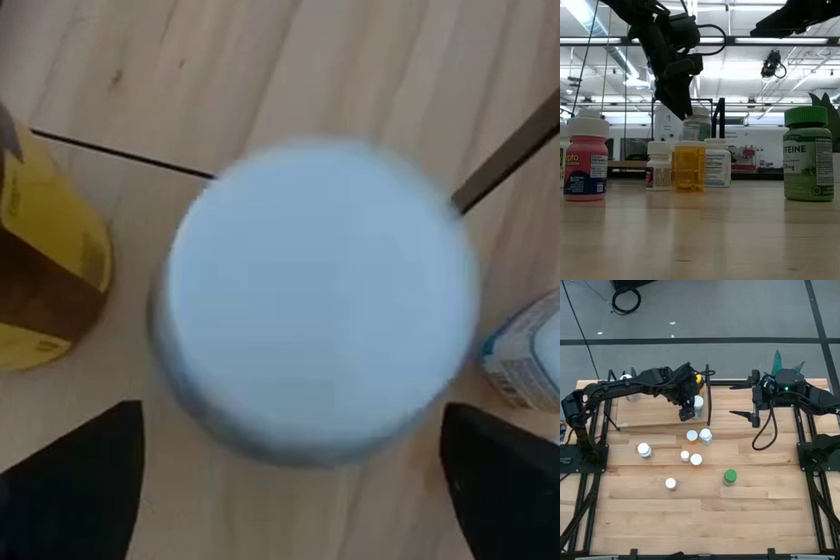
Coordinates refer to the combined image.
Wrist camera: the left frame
Question: The white-capped bottle @ (321, 299) width (inches)? Digits only.
Answer: 2.0

Question: Camera-to-white-capped bottle @ (321, 299) range (inches)? Digits only.
Answer: 3.6

